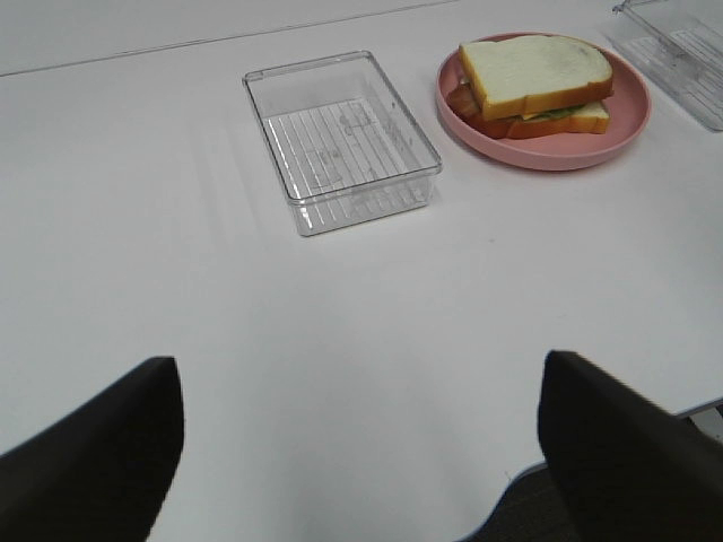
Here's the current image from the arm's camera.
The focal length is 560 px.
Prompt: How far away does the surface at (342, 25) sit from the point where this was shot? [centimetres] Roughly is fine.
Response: 70

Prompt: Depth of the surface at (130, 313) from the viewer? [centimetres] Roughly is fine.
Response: 42

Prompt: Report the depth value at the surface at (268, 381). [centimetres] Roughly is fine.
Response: 39

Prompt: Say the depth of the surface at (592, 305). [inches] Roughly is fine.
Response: 17

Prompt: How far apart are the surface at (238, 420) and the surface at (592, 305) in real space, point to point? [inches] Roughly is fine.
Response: 11

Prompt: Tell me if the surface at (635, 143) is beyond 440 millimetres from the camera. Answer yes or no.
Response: yes

